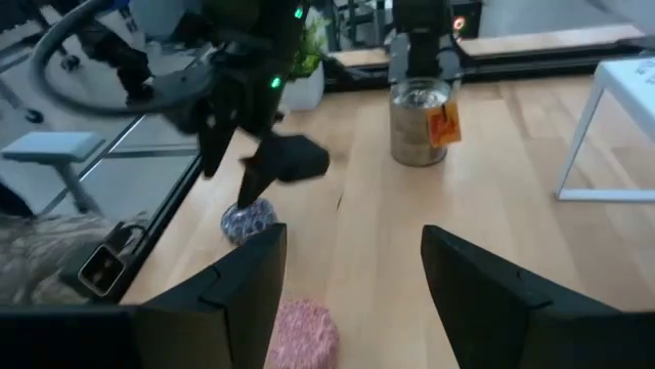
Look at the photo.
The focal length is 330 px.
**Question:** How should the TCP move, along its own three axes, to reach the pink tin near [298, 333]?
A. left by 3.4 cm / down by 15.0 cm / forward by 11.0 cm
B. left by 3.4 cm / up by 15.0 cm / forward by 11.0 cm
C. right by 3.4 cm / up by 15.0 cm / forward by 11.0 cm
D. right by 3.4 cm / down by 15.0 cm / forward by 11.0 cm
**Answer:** A

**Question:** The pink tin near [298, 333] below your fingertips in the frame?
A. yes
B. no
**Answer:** A

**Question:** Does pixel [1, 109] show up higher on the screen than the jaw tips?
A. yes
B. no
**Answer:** A

